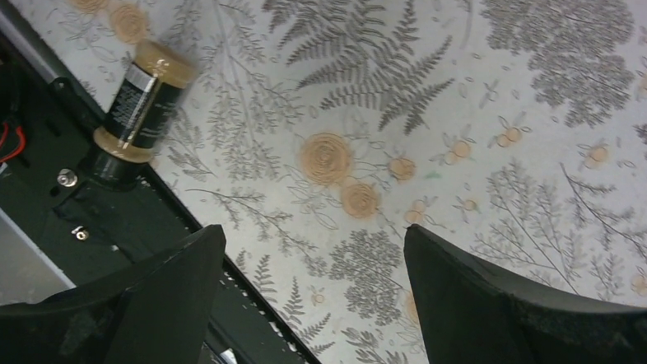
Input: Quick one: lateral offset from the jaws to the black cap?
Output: Probably 14.0 centimeters left.
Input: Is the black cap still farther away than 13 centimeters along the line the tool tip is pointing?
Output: no
